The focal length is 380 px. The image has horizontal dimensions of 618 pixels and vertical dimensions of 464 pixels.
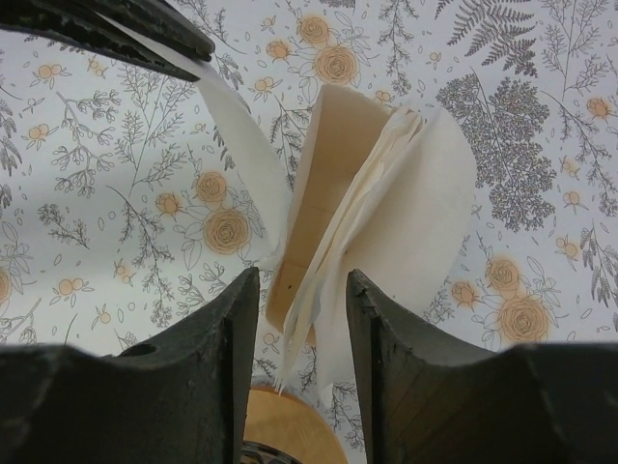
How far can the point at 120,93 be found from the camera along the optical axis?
336 mm

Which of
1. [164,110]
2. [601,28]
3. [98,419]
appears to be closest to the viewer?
[98,419]

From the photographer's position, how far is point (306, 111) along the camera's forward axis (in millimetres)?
341

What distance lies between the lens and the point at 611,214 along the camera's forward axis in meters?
0.34

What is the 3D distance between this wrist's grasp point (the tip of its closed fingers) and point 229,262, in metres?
0.18

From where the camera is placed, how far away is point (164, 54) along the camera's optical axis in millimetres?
96

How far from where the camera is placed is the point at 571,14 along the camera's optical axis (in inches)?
14.37

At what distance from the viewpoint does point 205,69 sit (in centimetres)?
10.7

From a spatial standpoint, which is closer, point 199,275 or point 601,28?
point 199,275

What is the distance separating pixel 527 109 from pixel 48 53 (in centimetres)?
44.2

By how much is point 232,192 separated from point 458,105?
0.22 m

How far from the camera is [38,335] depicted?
1.000ft

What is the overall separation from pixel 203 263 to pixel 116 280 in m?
0.07

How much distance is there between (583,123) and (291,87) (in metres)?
0.28

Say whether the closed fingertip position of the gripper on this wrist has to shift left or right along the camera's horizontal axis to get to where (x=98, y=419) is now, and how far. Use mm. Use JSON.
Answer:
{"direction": "left", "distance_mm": 20}

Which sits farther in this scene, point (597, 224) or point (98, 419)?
point (597, 224)

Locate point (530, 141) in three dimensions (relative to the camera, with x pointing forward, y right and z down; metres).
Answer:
(0.345, 0.205, -0.084)

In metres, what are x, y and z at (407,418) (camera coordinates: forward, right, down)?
(0.064, 0.017, 0.032)

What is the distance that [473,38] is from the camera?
0.36 m

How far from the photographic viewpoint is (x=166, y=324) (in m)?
0.31

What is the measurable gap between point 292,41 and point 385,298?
312mm

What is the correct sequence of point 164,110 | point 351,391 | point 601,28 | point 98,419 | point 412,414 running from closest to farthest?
point 98,419, point 412,414, point 351,391, point 164,110, point 601,28

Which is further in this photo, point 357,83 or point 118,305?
point 357,83

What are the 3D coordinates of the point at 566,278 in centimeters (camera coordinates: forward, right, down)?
(32.8, 22.7, 4.0)

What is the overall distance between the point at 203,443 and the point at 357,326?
0.06 m

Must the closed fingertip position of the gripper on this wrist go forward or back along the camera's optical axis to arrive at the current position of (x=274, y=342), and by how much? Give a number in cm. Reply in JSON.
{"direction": "forward", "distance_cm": 16.2}

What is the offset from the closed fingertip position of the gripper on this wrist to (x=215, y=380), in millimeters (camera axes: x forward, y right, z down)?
(-75, -16, 12)
